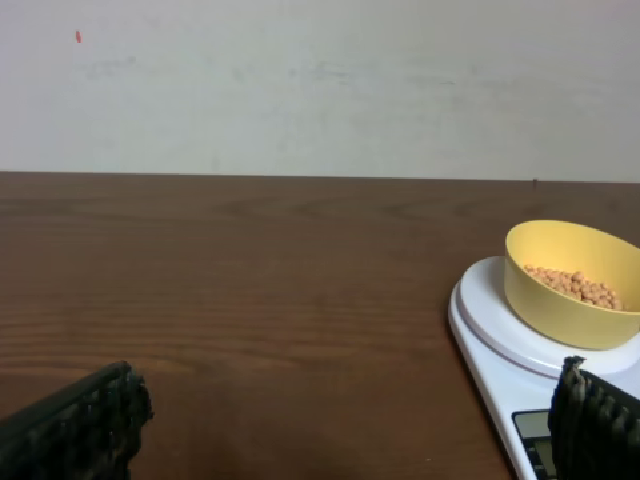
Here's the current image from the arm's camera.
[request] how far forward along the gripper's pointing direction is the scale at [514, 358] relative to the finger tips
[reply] 16.3cm
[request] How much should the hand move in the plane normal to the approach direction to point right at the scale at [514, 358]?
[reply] right by 11.2cm; down by 13.3cm
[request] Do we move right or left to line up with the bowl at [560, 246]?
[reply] right
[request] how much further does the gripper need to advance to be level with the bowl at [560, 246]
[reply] 25.8cm
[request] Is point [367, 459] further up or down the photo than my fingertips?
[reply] down
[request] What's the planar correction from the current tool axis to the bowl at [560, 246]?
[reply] right by 17.6cm; down by 9.4cm
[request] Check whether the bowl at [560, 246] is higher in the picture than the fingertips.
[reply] yes
